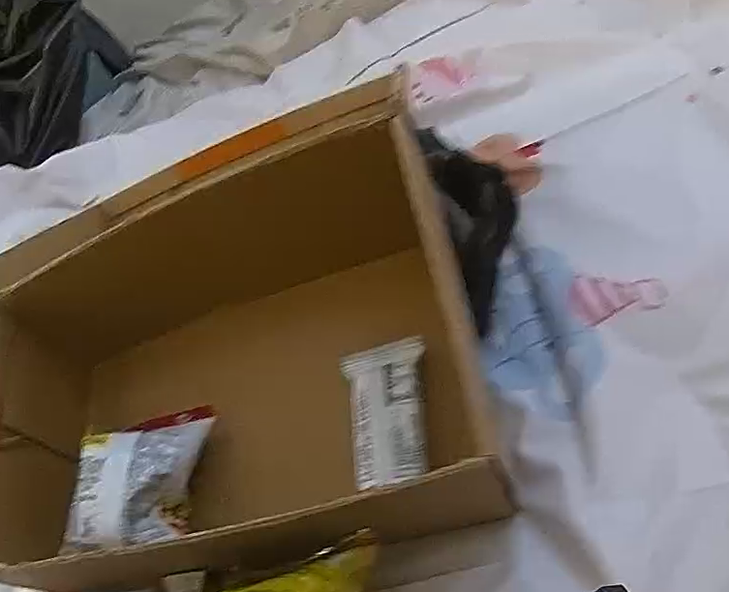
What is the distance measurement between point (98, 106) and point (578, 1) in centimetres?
86.8

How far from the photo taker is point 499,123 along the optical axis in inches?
18.90

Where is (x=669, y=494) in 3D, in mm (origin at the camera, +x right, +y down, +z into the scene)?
(129, 77, 217)

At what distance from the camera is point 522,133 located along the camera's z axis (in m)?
0.453

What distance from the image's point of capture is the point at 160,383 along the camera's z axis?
0.381 m

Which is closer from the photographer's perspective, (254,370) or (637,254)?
(637,254)

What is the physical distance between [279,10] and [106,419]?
0.919 metres

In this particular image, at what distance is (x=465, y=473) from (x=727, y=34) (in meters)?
0.530

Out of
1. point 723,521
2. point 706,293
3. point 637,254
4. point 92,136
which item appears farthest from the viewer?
point 92,136

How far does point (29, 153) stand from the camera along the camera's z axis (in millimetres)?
744

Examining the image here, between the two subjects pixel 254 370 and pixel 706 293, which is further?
pixel 254 370

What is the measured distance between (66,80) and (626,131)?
76.6 cm

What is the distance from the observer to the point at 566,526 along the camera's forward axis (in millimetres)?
230

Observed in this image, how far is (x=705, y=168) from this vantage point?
32.7cm

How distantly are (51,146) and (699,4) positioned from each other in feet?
2.759

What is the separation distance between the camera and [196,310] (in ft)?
1.271

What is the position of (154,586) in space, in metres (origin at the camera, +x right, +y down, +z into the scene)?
(-0.116, 0.153, 0.281)

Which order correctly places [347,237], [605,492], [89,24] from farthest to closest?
[89,24] → [347,237] → [605,492]

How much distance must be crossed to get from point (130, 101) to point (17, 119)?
0.264 meters

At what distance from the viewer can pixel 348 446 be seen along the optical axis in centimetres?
30.6

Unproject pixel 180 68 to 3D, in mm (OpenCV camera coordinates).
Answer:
(-323, -427, 996)

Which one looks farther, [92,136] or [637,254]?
[92,136]

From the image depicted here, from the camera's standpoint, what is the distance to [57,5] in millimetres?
819
